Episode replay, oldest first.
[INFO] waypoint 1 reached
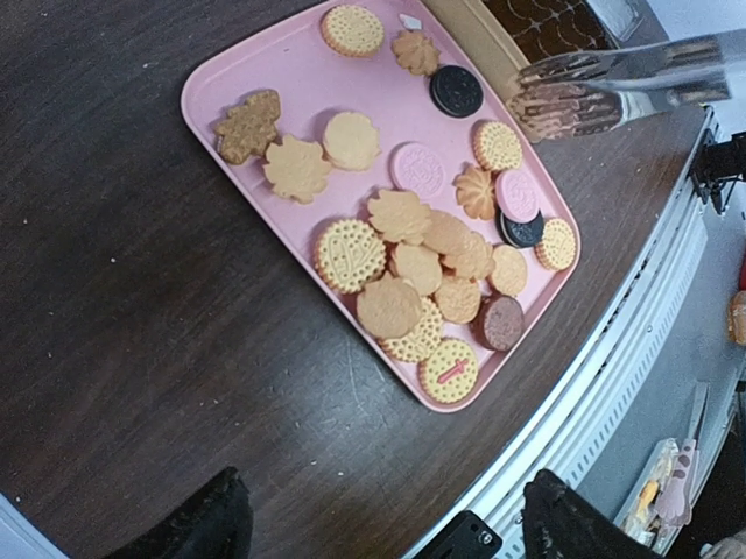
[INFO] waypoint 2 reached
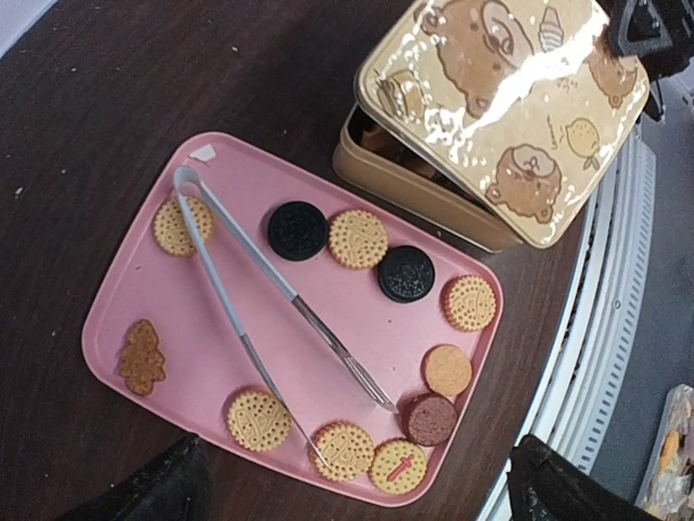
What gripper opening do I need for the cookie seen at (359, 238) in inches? 1.8 inches
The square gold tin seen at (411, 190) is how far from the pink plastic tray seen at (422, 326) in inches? 4.3 inches
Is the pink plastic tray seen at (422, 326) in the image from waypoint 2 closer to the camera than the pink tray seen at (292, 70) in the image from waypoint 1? No
